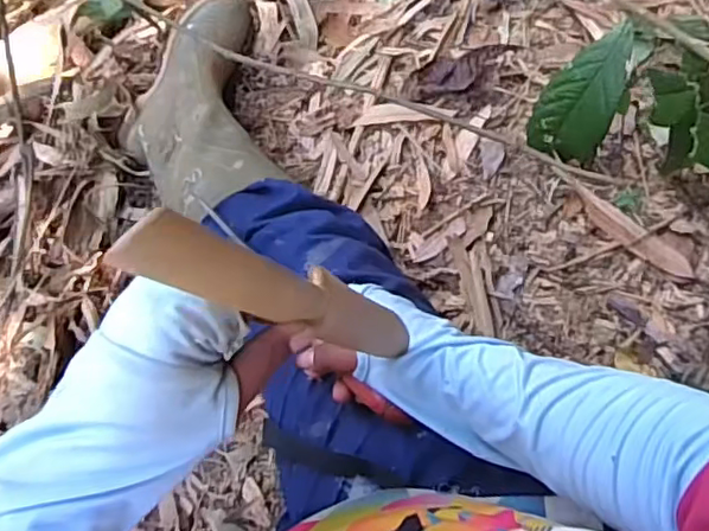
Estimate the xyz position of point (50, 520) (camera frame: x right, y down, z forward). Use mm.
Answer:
(-138, 116, 310)

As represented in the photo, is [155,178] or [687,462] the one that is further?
[155,178]

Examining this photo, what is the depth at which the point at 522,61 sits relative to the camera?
0.91 meters

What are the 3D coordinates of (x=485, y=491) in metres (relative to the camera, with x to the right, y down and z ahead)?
(0.099, 0.171, 0.518)

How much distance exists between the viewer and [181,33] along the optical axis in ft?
3.15

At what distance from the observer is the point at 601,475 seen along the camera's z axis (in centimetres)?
42.7

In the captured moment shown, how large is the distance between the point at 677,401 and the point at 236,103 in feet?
2.52

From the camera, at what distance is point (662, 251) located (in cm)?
73.9

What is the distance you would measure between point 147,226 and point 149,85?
84.2 cm

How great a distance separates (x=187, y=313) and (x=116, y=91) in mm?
749

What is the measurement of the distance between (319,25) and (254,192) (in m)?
0.37

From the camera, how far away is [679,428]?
0.40 meters

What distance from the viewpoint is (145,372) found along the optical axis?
31.3 cm

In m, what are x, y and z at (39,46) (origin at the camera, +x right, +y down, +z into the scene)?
(-0.577, -0.401, 1.255)

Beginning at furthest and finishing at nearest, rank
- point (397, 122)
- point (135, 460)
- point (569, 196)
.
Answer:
point (397, 122)
point (569, 196)
point (135, 460)

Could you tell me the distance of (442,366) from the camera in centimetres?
49.5

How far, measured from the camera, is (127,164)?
966 mm

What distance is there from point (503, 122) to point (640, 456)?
0.55 metres

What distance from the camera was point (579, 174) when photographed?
810mm

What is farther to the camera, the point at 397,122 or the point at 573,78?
the point at 397,122

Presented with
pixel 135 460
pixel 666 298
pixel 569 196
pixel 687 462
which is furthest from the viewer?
pixel 569 196

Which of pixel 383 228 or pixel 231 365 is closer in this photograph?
pixel 231 365

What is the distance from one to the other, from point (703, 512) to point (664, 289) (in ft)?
1.35
